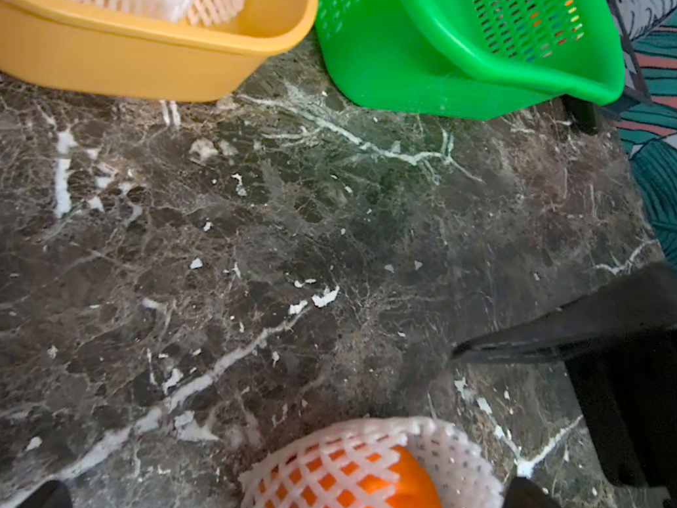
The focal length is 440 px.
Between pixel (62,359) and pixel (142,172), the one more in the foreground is pixel (62,359).
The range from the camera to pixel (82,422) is 16 cm.
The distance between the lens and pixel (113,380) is 17 cm.
